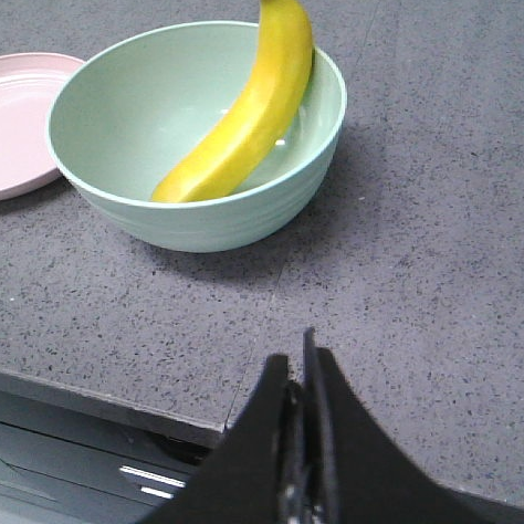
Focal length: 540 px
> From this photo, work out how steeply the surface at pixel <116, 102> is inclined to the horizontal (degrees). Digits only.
70
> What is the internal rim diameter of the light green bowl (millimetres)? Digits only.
187
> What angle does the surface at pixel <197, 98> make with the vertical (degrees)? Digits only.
23
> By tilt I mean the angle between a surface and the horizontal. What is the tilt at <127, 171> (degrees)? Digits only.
55
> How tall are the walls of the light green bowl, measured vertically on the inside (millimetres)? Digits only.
87
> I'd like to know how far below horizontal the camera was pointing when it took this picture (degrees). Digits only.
52
